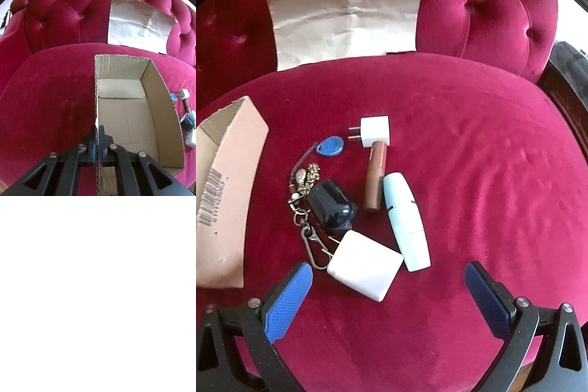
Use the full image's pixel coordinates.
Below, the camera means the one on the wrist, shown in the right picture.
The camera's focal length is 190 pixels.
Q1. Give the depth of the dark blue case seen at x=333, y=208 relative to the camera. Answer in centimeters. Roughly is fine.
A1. About 14 centimeters from the camera.

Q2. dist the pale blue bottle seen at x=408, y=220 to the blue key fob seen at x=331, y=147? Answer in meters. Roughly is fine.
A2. Roughly 0.12 meters.

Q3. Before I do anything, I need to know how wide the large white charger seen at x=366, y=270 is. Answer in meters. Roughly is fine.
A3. Roughly 0.05 meters.

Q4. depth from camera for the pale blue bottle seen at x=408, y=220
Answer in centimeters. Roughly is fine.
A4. Somewhere near 15 centimeters.

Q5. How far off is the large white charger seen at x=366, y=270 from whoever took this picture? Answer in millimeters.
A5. That's 137 millimeters.

